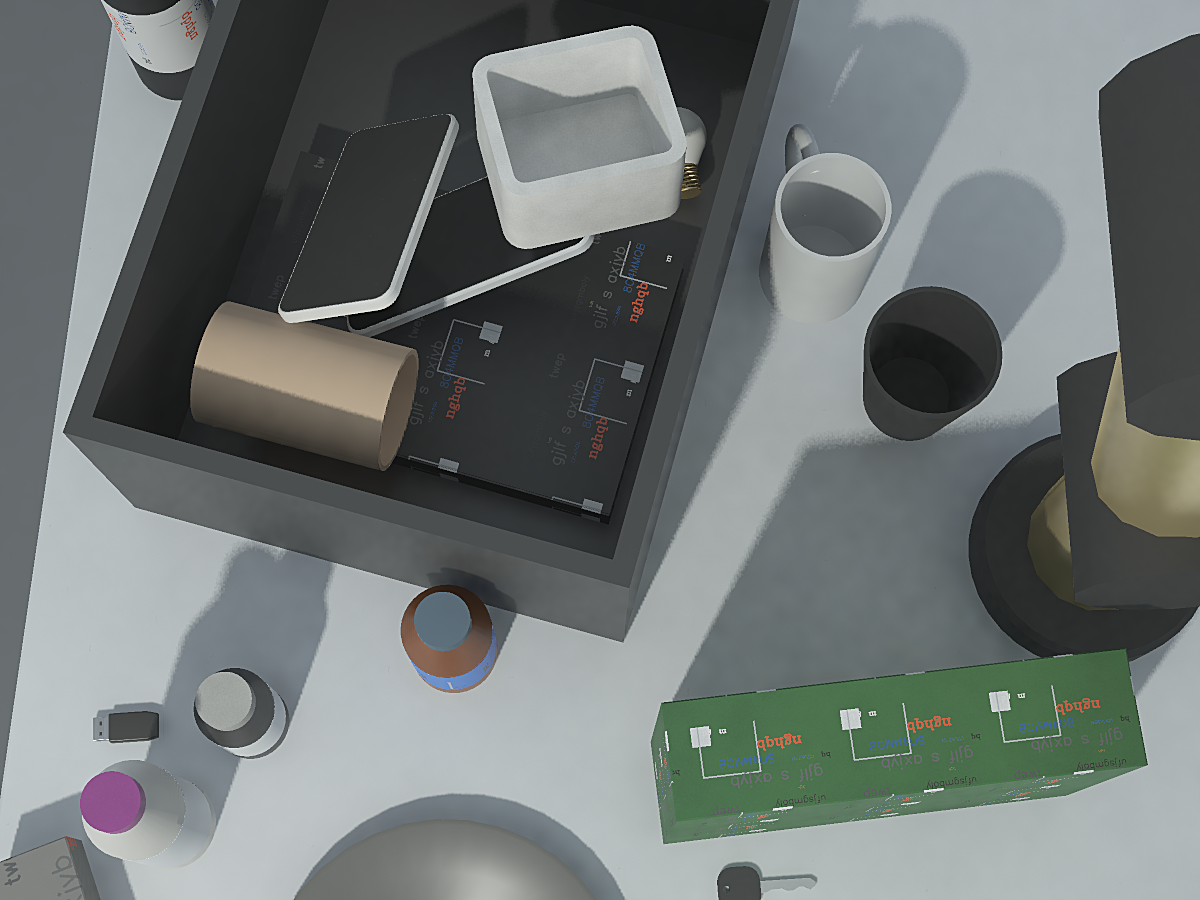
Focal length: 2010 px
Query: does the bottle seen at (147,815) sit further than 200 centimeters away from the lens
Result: no
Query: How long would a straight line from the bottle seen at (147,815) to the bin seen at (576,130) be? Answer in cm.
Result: Roughly 44.4 centimeters in a straight line.
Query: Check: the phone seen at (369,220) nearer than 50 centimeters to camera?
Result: no
